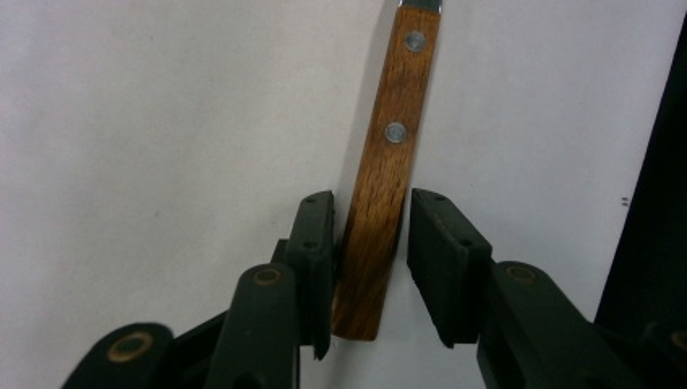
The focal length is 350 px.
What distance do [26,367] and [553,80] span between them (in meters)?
0.189

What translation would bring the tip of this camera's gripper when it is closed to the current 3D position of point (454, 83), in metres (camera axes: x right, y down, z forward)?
(0.026, -0.042, 0.000)

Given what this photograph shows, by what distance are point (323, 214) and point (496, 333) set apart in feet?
0.143

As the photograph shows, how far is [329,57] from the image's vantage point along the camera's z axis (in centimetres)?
11.2

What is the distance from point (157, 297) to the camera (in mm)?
109

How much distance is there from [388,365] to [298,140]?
0.076m

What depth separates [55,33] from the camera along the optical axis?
0.111 meters

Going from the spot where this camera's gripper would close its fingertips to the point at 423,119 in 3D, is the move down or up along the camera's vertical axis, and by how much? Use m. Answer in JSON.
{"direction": "up", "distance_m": 0.030}

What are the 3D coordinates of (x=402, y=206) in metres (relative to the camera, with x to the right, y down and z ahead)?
(0.018, 0.004, 0.107)

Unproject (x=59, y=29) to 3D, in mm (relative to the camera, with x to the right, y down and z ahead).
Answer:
(-90, -52, 111)

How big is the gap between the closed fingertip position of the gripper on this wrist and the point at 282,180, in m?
0.031

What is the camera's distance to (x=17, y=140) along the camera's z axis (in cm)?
11.0

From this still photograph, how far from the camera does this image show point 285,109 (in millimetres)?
111

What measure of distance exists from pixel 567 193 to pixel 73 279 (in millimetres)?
159

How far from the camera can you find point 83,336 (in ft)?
0.355

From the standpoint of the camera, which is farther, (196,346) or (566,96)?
(566,96)

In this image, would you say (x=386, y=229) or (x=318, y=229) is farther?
(x=386, y=229)

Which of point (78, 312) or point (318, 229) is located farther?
point (78, 312)

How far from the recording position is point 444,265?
0.074 metres

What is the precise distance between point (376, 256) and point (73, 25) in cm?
12.0

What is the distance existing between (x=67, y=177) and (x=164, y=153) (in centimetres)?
3.1

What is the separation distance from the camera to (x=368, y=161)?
0.332ft

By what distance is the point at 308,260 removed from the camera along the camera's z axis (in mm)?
68

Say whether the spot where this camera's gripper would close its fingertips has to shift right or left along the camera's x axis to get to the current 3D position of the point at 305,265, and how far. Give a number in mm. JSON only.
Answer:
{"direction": "left", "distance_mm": 18}

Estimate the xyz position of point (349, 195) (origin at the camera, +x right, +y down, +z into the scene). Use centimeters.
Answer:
(0.2, 0.0, 11.1)
